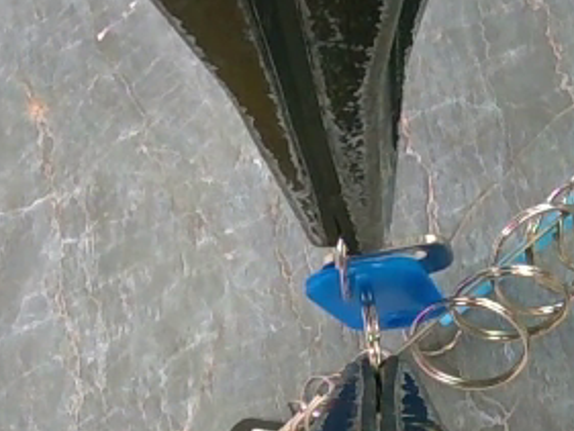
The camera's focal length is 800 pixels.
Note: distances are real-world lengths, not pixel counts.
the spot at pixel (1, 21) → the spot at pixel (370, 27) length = 0.486m
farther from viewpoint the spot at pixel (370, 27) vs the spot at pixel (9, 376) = the spot at pixel (9, 376)
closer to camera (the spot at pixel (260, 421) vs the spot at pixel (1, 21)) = the spot at pixel (260, 421)
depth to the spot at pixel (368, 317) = 0.134m
